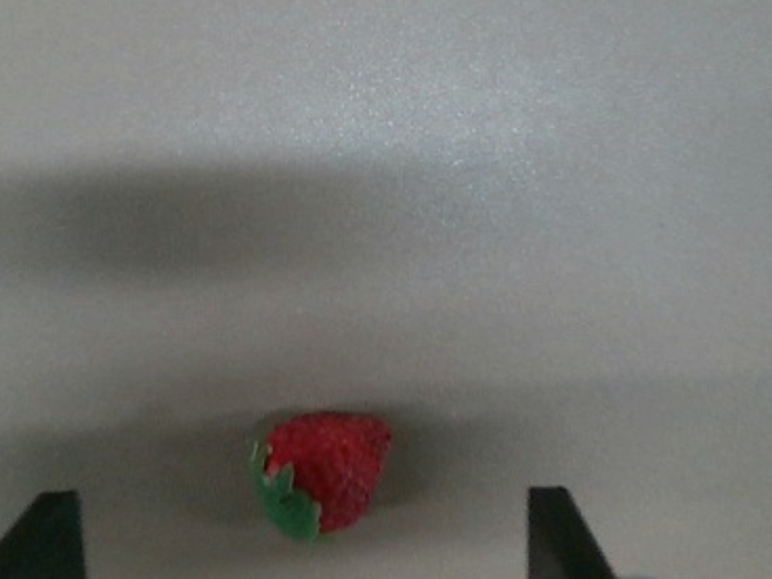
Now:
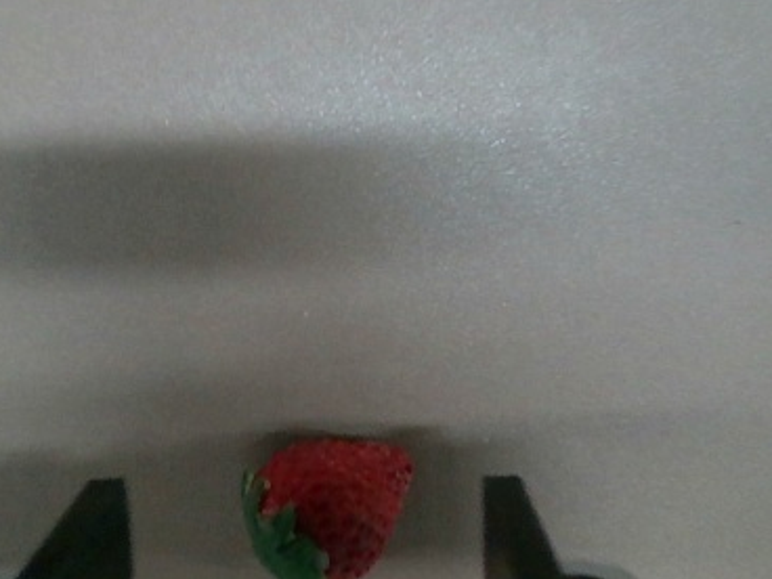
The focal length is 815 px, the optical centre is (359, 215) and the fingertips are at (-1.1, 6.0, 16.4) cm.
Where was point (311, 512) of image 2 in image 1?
[307, 471]
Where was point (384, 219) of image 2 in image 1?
[363, 228]
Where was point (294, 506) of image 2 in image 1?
[292, 466]
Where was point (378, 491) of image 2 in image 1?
[362, 455]
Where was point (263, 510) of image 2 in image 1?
[266, 470]
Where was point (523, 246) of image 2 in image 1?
[483, 248]
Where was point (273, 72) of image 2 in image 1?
[267, 107]
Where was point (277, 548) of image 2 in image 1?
[279, 500]
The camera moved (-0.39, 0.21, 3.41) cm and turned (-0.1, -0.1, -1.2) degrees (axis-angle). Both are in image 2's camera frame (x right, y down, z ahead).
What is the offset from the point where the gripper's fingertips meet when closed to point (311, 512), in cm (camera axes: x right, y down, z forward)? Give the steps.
In image 1: (307, 471)
Lens distortion: small
With the camera's turn undone = (307, 471) rotated by (0.1, 0.1, 1.2) degrees = (303, 468)
Parallax in y = 468 - 512 = -44 px
Pixels from centre = 468 - 215 = 253 px
Depth = (focal length * move down - pixels from centre * move ahead) / parallax = (815 * 0.21 - 253 * 3.41) / (-44) = (171.15 - 862.73) / (-44) = -691.58 / (-44) = 15.7 cm
Right of the camera = (x - centre x) * depth / focal length = (311 - 359) * 15.7 / 815 = -0.9 cm
Down from the camera = (y - centre y) * depth / focal length = (512 - 215) * 15.7 / 815 = 5.7 cm
Offset = (right, down, depth) - fingertips = (-0.9, 5.7, 15.7) - (-1.1, 6.0, 16.4) = (0.2, -0.3, -0.7) cm
Would closing now pinch that exact spot? yes
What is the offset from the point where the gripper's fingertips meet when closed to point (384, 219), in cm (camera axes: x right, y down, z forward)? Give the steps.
In image 1: (363, 228)
Lens distortion: small
With the camera's turn undone = (363, 228) rotated by (0.1, 0.1, 1.2) degrees = (364, 227)
Parallax in x = 364 - 384 = -20 px
Pixels from centre = 364 - 359 = 5 px
Depth = (focal length * move right - pixels from centre * move ahead) / parallax = (815 * (-0.39) - 5 * 3.41) / (-20) = (-317.85 - 17.05) / (-20) = -334.9 / (-20) = 16.7 cm
Right of the camera = (x - centre x) * depth / focal length = (384 - 359) * 16.7 / 815 = 0.5 cm
Down from the camera = (y - centre y) * depth / focal length = (219 - 215) * 16.7 / 815 = 0.1 cm
Offset = (right, down, depth) - fingertips = (0.5, 0.1, 16.7) - (-1.1, 6.0, 16.4) = (1.6, -5.9, 0.3) cm
Would closing now pinch that exact spot? no
